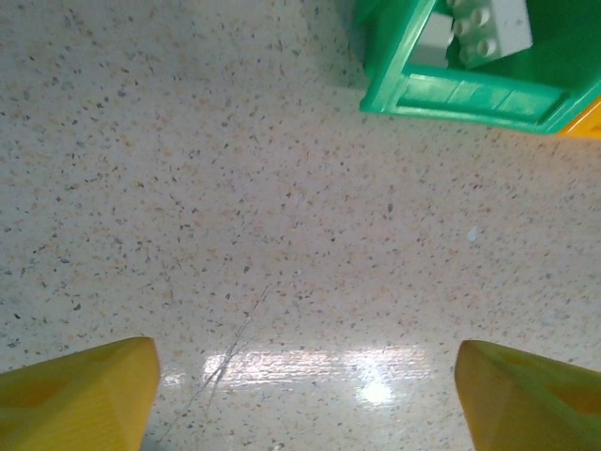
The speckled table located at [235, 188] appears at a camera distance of 8 inches.
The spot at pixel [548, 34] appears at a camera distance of 8 inches.
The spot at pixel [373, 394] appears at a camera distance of 10 inches.
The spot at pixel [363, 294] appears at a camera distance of 9 inches.
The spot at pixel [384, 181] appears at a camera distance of 9 inches.
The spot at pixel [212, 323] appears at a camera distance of 8 inches.
